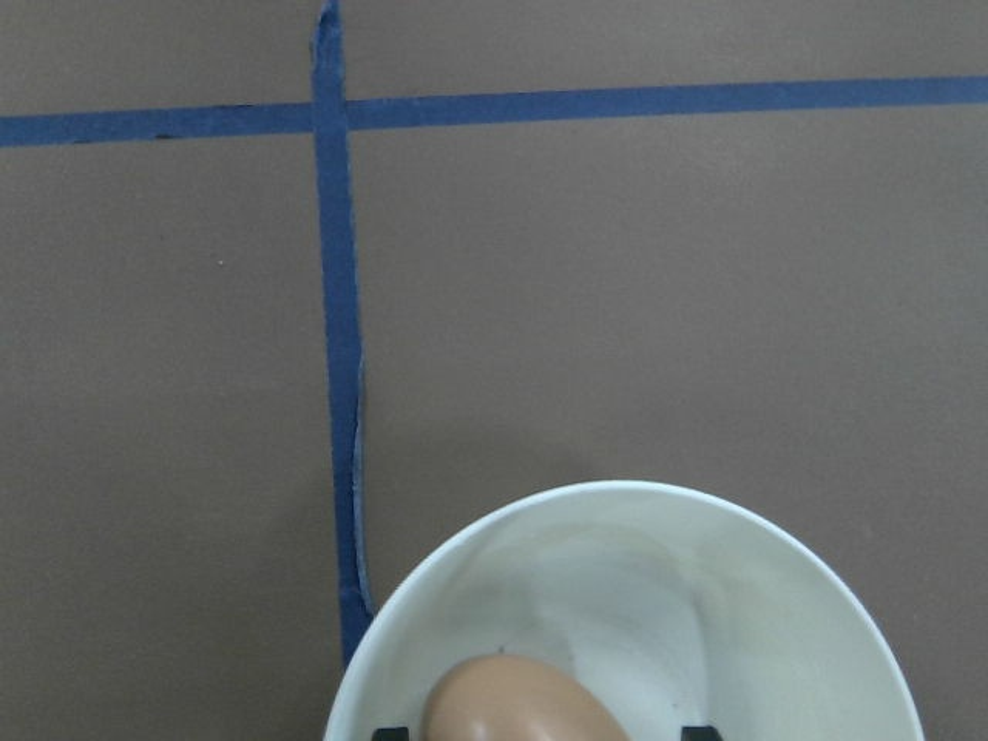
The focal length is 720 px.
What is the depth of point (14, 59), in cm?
20.9
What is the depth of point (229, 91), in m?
0.212
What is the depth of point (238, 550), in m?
0.185
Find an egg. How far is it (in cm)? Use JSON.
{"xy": [516, 704], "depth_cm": 16.2}
